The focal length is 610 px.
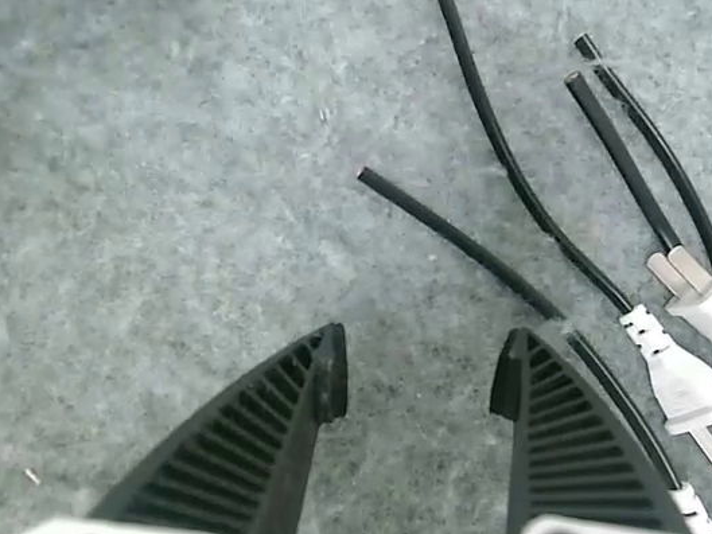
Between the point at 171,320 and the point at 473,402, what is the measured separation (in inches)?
3.34

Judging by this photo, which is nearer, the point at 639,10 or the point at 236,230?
the point at 236,230

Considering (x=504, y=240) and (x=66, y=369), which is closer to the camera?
(x=66, y=369)

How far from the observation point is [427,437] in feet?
0.548

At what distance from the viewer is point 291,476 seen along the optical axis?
10.1cm

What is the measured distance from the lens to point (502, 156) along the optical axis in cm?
18.6

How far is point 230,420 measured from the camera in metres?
0.103

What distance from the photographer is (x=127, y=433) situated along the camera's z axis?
0.150 m

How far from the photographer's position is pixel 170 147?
0.165 m

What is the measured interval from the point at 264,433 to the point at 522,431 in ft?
0.140

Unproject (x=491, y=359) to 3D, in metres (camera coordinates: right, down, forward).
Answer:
(0.040, 0.027, 0.176)

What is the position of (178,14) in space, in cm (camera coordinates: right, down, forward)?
(-5.0, -7.1, 17.2)

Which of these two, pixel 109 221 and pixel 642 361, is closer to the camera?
pixel 109 221

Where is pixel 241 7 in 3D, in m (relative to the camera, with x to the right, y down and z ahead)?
(-0.033, -0.075, 0.177)

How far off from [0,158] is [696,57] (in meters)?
0.229

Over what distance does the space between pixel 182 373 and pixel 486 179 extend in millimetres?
104

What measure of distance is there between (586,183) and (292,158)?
96mm

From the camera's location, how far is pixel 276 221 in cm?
16.8

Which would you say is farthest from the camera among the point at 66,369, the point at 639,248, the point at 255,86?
the point at 639,248

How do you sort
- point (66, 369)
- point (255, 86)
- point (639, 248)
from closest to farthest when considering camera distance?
point (66, 369) < point (255, 86) < point (639, 248)

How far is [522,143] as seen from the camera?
192mm

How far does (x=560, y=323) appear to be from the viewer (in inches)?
7.19

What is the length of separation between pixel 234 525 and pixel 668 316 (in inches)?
6.40
